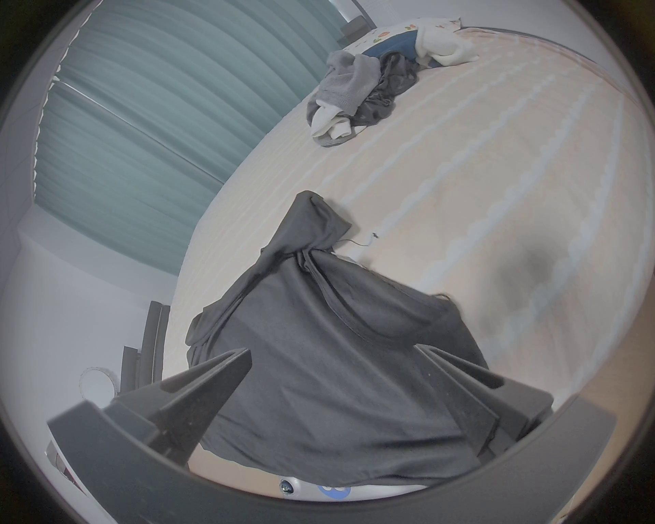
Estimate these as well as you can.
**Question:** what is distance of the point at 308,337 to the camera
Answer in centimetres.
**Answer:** Around 18.6 centimetres.

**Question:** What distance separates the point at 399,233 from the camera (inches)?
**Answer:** Around 6.9 inches.

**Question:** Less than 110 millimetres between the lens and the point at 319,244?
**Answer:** No.

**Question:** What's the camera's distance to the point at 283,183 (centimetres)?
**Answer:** Around 40.5 centimetres.

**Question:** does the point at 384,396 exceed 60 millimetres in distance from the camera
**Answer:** Yes.

